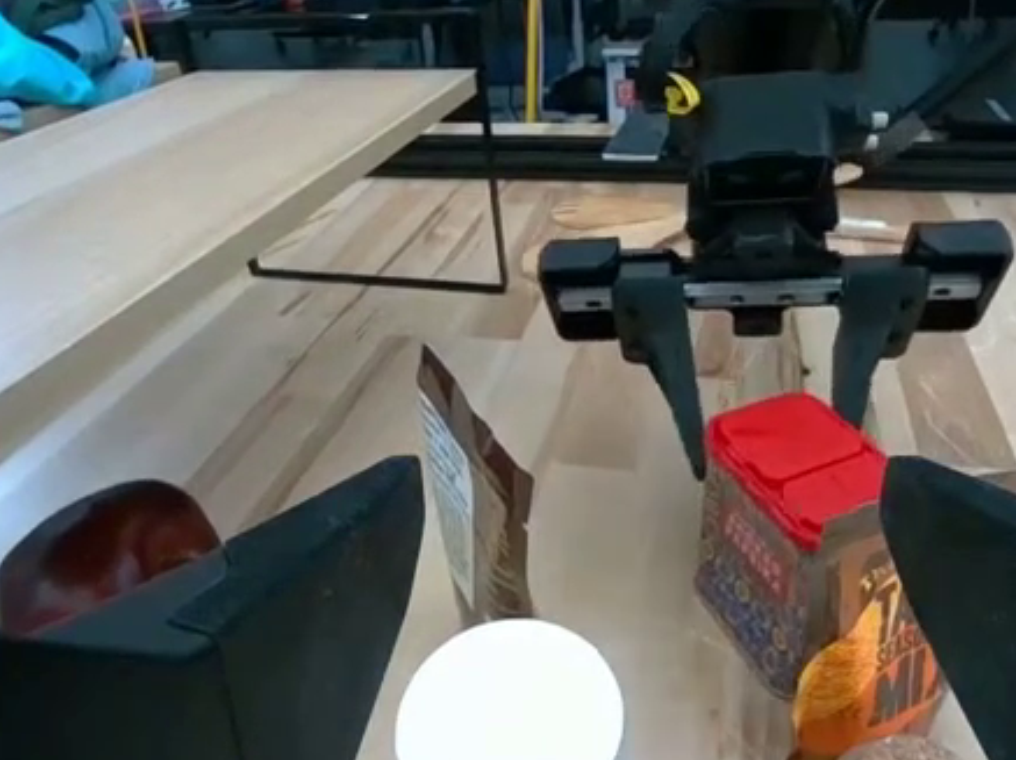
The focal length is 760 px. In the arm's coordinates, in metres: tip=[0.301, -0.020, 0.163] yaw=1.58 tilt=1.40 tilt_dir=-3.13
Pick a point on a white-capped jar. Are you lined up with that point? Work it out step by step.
White-capped jar: at (510, 693)
Spot straight below the gripper: (631, 745)
Offset right in the picture ≈ -0.023 m
Offset up in the picture ≈ 0.010 m
Picture right, in the arm's axes = (cos(yaw), sin(yaw)) = (cos(1.58), sin(1.58)) = (-0.009, 1.000)
Picture up, in the arm's axes = (-sin(yaw), cos(yaw)) = (-1.000, -0.009)
Move = offset right × picture right + offset up × picture up = -0.023 × (-0.009, 1.000) + 0.010 × (-1.000, -0.009) = (-0.010, -0.023) m
New position = tip + move = (0.301, -0.020) + (-0.010, -0.023) = (0.291, -0.043) m
Length of the move = √((-0.010)² + (-0.023)²) = 0.025 m
Lined up (within 0.02 m)? 0.025 ≥ 0.02, so no
